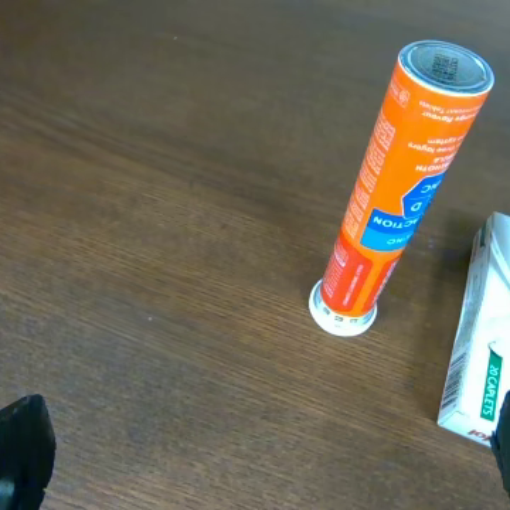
What's the z-distance of the orange cylindrical tube from the camera? In cm, please. Roughly is fine. Tell me briefly.
13 centimetres, roughly.
6.5 centimetres: is the orange cylindrical tube wider than that? (Y/N)
N
